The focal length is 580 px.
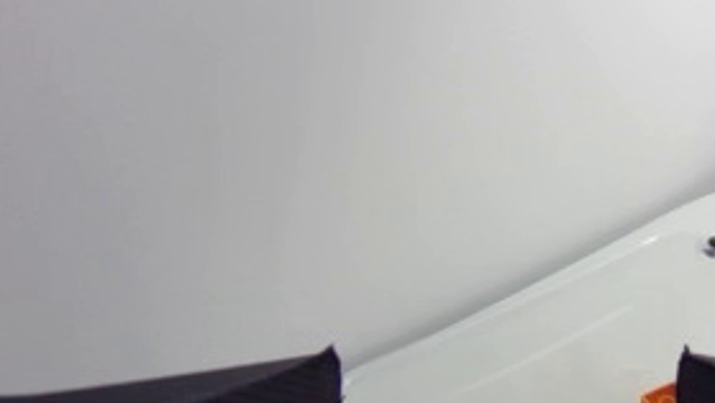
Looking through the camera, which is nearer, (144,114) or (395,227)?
(144,114)

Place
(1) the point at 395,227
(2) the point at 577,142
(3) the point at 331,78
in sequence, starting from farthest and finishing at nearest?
(2) the point at 577,142 → (1) the point at 395,227 → (3) the point at 331,78

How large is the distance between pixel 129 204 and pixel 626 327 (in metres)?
0.450

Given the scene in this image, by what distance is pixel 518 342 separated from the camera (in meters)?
0.363

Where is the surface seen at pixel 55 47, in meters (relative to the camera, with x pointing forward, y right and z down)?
(0.472, -0.286, -0.137)

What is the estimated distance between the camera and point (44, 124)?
19.12 inches

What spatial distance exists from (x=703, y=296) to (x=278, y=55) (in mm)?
430

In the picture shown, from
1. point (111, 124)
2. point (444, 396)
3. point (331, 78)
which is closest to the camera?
point (444, 396)

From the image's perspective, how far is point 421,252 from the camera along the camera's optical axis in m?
0.651

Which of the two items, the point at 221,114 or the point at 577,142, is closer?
the point at 221,114

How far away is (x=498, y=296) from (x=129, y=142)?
46.5 centimetres

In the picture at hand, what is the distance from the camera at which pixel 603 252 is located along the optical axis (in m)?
0.711

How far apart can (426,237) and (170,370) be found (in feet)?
1.052

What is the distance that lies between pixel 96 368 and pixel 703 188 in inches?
34.37

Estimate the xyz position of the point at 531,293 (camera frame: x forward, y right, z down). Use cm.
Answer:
(68.1, 21.1, 11.4)

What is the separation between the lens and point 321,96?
572 millimetres

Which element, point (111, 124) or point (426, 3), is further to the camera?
point (426, 3)

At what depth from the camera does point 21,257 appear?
1.651 ft

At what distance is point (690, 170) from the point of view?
30.41 inches

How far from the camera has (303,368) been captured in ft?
0.313

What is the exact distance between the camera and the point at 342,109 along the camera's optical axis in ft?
1.906

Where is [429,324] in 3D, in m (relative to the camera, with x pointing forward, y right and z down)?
(0.677, 0.083, 0.146)

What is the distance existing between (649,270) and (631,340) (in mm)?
54
